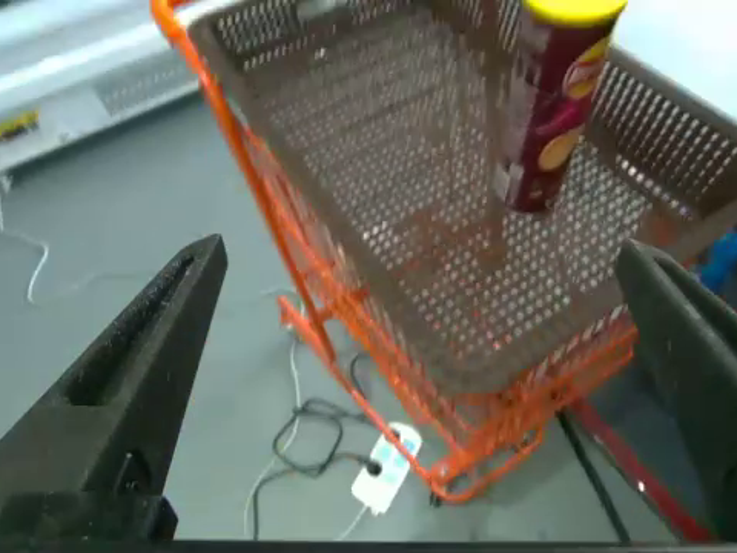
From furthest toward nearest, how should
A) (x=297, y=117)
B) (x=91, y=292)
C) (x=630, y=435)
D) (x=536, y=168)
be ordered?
(x=91, y=292) > (x=630, y=435) > (x=297, y=117) > (x=536, y=168)

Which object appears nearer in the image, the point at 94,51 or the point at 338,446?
the point at 338,446

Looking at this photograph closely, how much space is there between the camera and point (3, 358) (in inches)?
50.83

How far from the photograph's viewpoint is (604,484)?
3.285 feet

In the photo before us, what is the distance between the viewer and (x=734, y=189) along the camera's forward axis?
0.43 metres

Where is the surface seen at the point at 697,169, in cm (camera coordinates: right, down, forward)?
(30.3, -9.8, 45.1)

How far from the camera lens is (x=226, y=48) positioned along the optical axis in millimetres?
602

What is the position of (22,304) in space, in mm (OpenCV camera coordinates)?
(-934, 77, 1367)

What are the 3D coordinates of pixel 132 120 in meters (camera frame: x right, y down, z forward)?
(-0.777, -0.514, 1.675)

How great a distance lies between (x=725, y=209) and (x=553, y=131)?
0.488 feet

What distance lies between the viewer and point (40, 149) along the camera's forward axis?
1.58m

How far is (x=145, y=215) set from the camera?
1.49 meters

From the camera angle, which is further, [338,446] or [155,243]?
[155,243]

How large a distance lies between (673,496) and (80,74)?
1.79m

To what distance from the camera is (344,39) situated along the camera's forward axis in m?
0.64

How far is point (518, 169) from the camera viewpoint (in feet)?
1.43

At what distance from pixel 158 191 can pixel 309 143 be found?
3.695ft

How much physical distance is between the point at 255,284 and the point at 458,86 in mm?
902

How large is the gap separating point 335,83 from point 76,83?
4.036ft

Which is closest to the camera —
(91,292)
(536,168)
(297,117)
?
(536,168)

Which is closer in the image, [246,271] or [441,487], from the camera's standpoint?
[441,487]

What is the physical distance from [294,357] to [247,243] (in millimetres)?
365

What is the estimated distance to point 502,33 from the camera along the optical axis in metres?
0.59
